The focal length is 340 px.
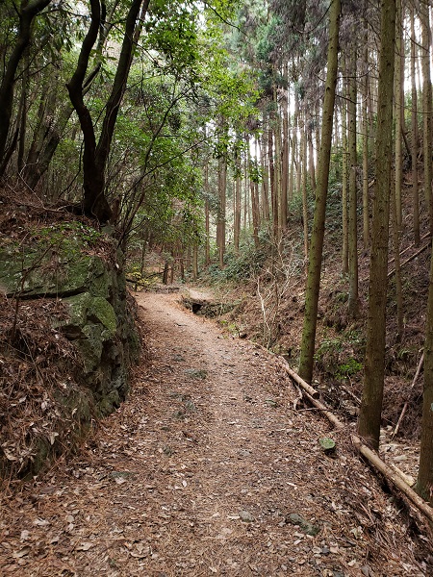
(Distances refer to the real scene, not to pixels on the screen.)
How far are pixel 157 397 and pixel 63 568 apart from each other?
3.38 meters

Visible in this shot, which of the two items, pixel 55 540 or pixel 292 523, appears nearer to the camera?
pixel 55 540

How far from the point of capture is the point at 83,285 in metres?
5.14

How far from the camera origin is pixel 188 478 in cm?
390

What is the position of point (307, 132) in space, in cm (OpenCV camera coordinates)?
(546, -938, 2031)

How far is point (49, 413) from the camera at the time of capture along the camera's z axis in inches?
143

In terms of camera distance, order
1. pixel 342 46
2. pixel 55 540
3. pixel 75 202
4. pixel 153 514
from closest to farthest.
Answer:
pixel 55 540 < pixel 153 514 < pixel 75 202 < pixel 342 46

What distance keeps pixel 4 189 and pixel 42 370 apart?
3.98 m

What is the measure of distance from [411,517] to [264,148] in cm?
2175

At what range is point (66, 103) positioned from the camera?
854 centimetres

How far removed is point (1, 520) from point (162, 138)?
738 centimetres

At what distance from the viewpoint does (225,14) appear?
20.2 ft

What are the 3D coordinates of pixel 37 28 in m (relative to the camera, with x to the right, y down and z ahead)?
(-2.98, -4.33, 5.63)

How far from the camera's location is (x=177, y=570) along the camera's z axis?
266 cm

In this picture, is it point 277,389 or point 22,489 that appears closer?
point 22,489

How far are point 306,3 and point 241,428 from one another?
10682 millimetres

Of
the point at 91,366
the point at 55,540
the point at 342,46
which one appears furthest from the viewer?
the point at 342,46

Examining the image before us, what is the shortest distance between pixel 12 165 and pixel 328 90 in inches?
282

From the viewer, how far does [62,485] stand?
330 centimetres

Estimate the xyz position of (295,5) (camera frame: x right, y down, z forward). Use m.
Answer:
(2.15, -7.67, 9.16)

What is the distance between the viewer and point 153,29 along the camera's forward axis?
6184mm

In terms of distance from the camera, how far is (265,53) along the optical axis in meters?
16.3
